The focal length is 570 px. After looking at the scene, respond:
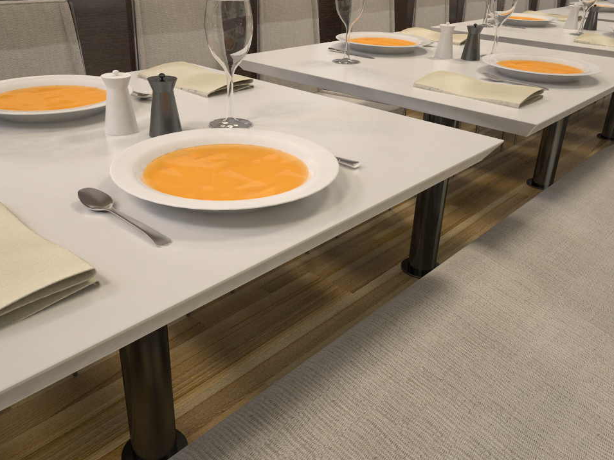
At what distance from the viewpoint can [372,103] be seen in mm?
2396

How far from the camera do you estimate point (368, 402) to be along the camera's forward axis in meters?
0.81

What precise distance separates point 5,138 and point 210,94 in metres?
0.46

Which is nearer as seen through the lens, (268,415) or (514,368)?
(268,415)

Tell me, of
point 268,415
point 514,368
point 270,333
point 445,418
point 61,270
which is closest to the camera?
point 61,270

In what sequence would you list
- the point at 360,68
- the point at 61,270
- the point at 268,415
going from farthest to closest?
the point at 360,68 → the point at 268,415 → the point at 61,270

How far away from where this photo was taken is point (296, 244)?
2.19 feet

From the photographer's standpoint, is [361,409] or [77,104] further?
[77,104]

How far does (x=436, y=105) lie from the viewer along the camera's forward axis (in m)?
1.30

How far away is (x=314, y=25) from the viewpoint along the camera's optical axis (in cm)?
247

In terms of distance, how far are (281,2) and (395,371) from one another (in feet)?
6.05

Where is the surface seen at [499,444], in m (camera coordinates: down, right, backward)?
(0.30, 0.26, -0.80)

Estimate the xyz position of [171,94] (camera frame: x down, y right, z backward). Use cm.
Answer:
(-23, -23, -97)

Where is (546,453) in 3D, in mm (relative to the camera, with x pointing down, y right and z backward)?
(308, 331, -806)

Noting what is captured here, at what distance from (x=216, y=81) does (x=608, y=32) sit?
6.68 ft

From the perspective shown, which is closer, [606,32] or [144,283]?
[144,283]

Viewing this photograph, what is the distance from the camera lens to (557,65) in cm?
164

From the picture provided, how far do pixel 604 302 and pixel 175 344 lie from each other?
3.71 feet

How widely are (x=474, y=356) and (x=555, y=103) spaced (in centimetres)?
71

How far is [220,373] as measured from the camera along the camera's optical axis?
1.58 meters

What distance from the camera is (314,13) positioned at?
96.2 inches

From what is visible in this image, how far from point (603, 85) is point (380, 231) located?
1.06 meters

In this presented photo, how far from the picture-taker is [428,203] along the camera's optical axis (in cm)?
195
